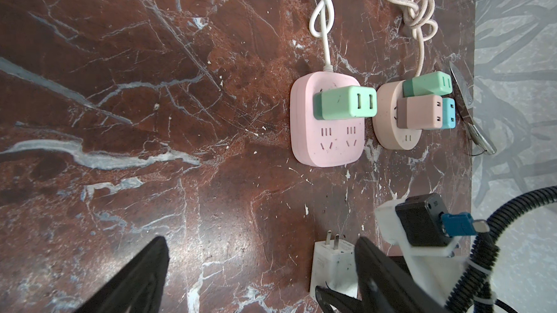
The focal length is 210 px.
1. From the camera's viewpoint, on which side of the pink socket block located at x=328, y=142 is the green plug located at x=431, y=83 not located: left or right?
Left
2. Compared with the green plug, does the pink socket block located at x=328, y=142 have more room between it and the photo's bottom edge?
No
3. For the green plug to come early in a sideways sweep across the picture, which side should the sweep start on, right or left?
Right
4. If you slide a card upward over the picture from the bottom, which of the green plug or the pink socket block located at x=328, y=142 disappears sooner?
The pink socket block
